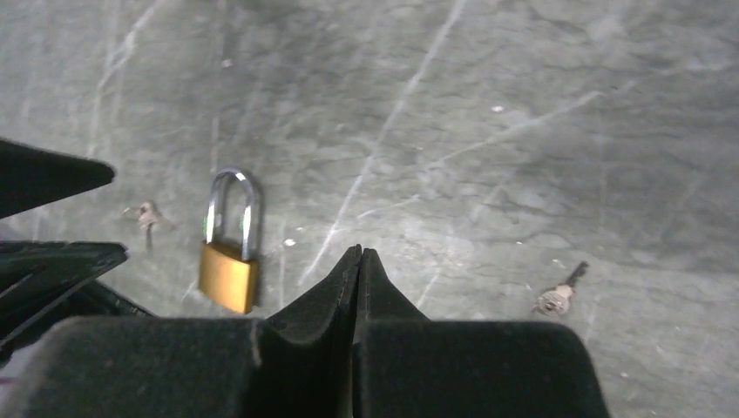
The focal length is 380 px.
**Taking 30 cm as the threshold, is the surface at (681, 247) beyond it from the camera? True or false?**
false

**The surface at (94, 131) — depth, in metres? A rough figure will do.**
0.38 m

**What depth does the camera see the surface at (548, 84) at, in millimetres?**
187 mm

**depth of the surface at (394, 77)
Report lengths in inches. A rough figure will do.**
9 in

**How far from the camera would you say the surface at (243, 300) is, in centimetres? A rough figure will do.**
30 cm

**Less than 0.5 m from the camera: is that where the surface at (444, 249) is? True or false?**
true

